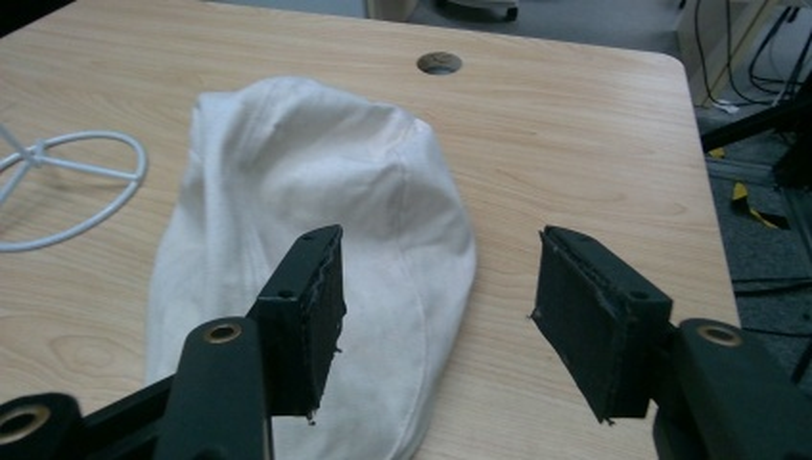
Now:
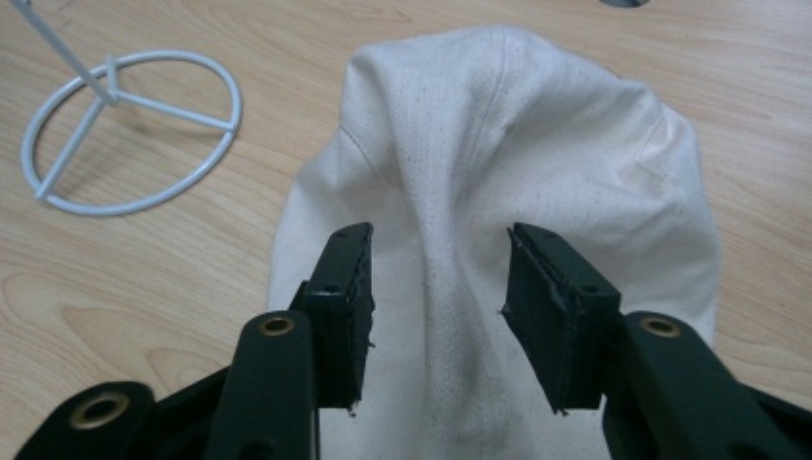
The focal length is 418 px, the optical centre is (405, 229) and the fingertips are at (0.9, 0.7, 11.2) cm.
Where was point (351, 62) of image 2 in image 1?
[194, 105]
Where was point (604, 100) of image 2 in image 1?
[358, 113]
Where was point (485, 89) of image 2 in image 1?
[257, 103]
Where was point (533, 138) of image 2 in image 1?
[309, 137]
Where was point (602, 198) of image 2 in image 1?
[348, 165]
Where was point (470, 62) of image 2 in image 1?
[249, 90]
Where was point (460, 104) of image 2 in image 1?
[234, 110]
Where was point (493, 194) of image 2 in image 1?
[280, 170]
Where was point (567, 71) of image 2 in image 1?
[322, 95]
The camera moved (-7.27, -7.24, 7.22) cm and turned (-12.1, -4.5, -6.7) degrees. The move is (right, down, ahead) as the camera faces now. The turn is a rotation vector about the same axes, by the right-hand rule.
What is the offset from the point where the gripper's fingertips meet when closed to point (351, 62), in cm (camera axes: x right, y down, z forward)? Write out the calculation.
In image 1: (194, 105)
Lens distortion: small
Without the rotation = (194, 105) rotated by (12.1, 4.5, 6.7) degrees = (238, -17)
Parallax in x = 238 - 351 = -113 px
Pixels from centre = 238 - 405 = -167 px
Depth = (focal length * move right - pixels from centre * move ahead) / parallax = (418 * (-7.27) - (-167) * 7.22) / (-113) = (-3038.86 - (-1205.74)) / (-113) = -1833.12 / (-113) = 16.2 cm
Right of the camera = (x - centre x) * depth / focal length = (351 - 405) * 16.2 / 418 = -2.1 cm
Down from the camera = (y - centre y) * depth / focal length = (62 - 229) * 16.2 / 418 = -6.5 cm
From the fingertips = (right, down, depth) - fingertips = (-2.1, -6.5, 16.2) - (0.9, 0.7, 11.2) = (-3.0, -7.2, 5.0) cm
Would closing now pinch that exact spot? no
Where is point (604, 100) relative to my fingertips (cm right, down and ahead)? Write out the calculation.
In image 1: (358, 113)
Lens distortion: small
Without the rotation = (358, 113) rotated by (12.1, 4.5, 6.7) degrees = (409, 8)
Parallax in x = 409 - 604 = -195 px
Pixels from centre = 409 - 405 = 4 px
Depth = (focal length * move right - pixels from centre * move ahead) / parallax = (418 * (-7.27) - 4 * 7.22) / (-195) = (-3038.86 - 28.88) / (-195) = -3067.74 / (-195) = 15.7 cm
Right of the camera = (x - centre x) * depth / focal length = (604 - 405) * 15.7 / 418 = 7.5 cm
Down from the camera = (y - centre y) * depth / focal length = (100 - 229) * 15.7 / 418 = -4.8 cm
From the fingertips = (right, down, depth) - fingertips = (7.5, -4.8, 15.7) - (0.9, 0.7, 11.2) = (6.6, -5.5, 4.5) cm
Would closing now pinch that exact spot? no
